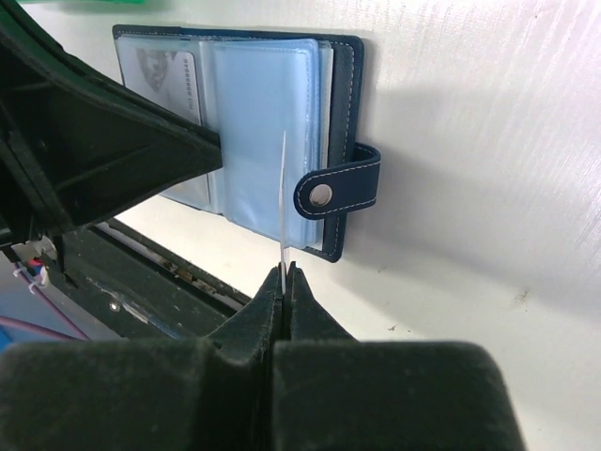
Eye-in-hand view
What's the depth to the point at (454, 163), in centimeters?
14.7

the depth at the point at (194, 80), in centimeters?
18.6

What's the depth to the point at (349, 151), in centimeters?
16.2

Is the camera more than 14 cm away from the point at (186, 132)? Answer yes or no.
yes

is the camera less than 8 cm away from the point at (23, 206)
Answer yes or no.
no

